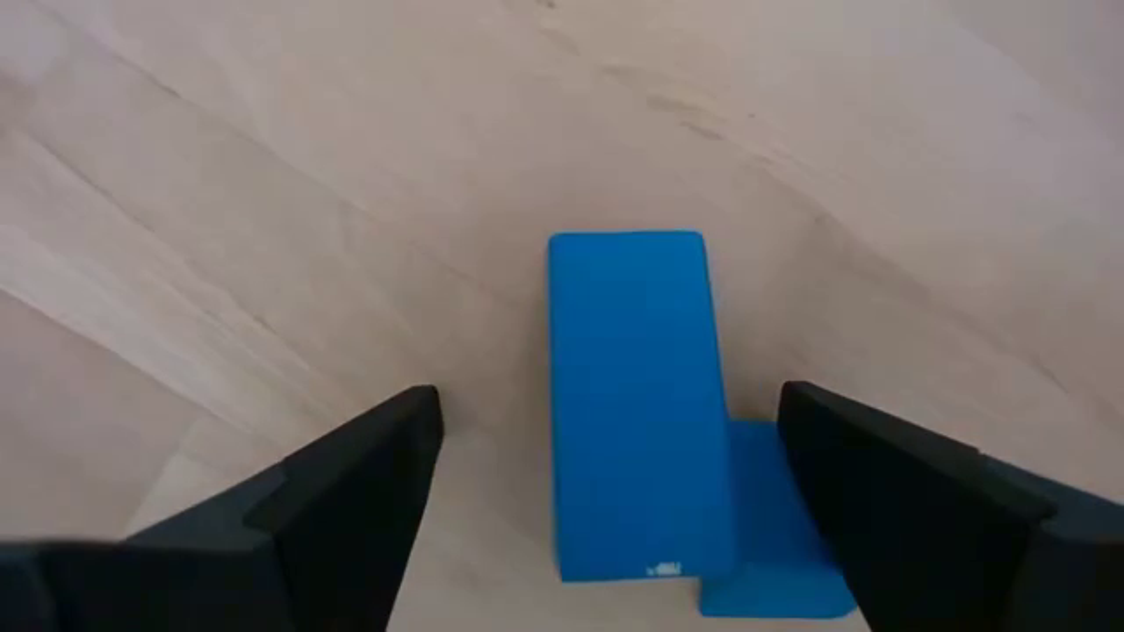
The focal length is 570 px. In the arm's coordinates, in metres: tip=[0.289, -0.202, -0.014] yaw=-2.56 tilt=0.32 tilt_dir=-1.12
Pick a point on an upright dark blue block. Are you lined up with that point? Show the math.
Upright dark blue block: at (631, 402)
Spot straight below the gripper: (613, 407)
Error right in the picture ~ -0.001 m
Error up in the picture ~ 0.006 m
Picture right, in the arm's axes = (cos(yaw), sin(yaw)) = (cos(-2.56), sin(-2.56)) = (-0.836, -0.549)
Picture up, in the arm's axes = (-sin(yaw), cos(yaw)) = (0.549, -0.836)
Move = error right * picture right + error up * picture up = -0.001 * (-0.836, -0.549) + 0.006 * (0.549, -0.836) = (0.004, -0.004) m
New position = tip + move = (0.289, -0.202) + (0.004, -0.004) = (0.293, -0.206) m
Length of the move = sqrt(0.004**2 + (-0.004)**2) = 0.006 m
Lined up (within 0.02 m)? 0.006 < 0.02, so yes
